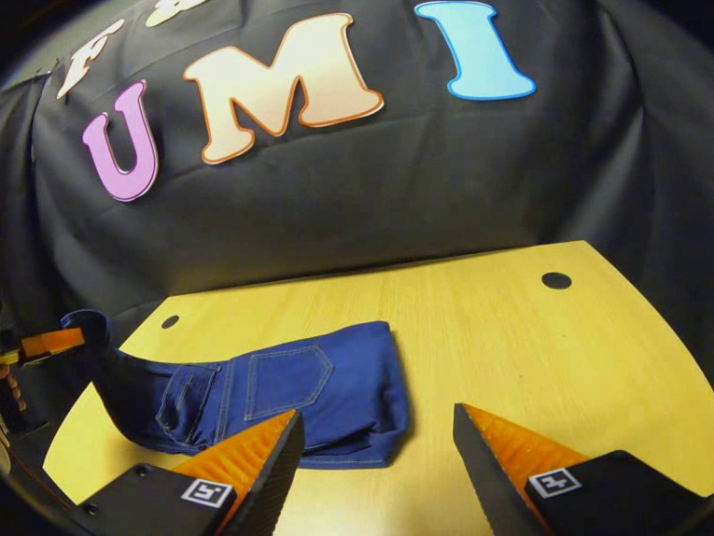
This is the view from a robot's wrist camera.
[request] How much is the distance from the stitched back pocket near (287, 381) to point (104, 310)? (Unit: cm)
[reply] About 77.2 cm, straight-line.
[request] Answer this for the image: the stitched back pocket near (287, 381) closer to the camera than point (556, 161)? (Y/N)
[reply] Y
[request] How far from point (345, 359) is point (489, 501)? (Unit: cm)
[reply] Close to 34.9 cm.
